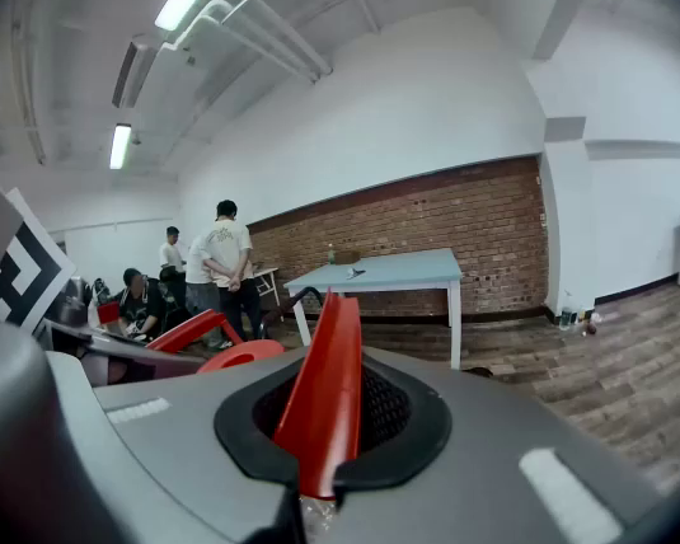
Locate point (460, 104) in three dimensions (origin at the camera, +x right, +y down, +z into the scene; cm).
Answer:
(97.3, -130.2, 103.2)

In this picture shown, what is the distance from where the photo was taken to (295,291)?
1409 mm

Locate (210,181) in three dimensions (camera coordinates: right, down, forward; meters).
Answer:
(-2.171, -1.467, 2.604)

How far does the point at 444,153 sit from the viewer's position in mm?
1225

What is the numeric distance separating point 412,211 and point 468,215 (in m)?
0.485

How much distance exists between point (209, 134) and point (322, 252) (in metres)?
2.763

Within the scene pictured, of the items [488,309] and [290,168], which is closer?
[488,309]

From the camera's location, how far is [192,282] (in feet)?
5.622

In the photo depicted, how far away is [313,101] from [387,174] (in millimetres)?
1173

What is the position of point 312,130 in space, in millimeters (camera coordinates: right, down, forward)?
(-290, -1445, 1642)

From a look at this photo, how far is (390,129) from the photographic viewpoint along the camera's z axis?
4.391 feet

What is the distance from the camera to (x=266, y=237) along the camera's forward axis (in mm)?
2476

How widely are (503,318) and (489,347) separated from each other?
438 mm

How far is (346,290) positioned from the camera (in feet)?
3.923

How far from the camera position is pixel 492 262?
139.0 centimetres

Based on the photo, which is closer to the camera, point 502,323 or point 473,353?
point 473,353

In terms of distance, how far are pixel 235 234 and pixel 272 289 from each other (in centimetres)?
96.6

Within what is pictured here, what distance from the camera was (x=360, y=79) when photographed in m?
1.282

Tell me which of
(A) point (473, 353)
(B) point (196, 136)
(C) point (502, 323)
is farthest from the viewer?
(B) point (196, 136)

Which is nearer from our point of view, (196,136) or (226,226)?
(226,226)

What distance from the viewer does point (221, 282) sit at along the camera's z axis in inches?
68.73

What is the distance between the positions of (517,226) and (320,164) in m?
1.884

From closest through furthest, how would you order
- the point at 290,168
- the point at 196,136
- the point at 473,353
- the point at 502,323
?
the point at 473,353 → the point at 502,323 → the point at 290,168 → the point at 196,136
